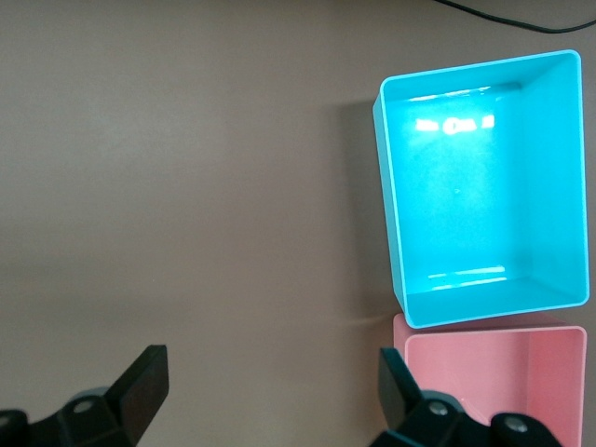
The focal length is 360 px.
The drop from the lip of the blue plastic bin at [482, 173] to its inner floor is 10.1 cm.
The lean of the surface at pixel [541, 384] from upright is 8 deg.
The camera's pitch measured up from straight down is 6 deg.
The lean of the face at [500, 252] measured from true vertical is 89 deg.
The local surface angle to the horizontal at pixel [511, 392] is 0 deg.
